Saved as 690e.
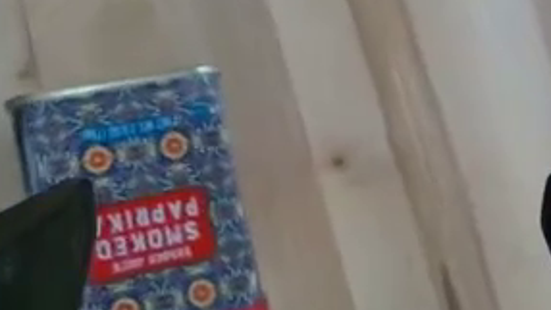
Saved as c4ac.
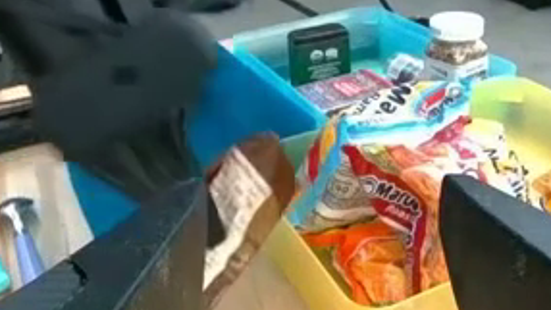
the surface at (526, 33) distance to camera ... 119.5 inches
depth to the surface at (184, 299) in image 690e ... 7.4 inches
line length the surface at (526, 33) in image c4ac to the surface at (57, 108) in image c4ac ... 125.3 inches
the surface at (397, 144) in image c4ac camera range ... 13.5 inches
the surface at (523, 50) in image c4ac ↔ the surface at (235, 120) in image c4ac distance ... 99.6 inches
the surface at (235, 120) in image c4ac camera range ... 25.6 inches
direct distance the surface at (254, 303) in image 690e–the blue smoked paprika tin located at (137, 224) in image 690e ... 1.7 inches
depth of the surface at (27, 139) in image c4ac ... 25.1 inches
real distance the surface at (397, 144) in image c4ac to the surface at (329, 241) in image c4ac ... 3.7 inches
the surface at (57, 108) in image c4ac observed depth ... 7.5 inches
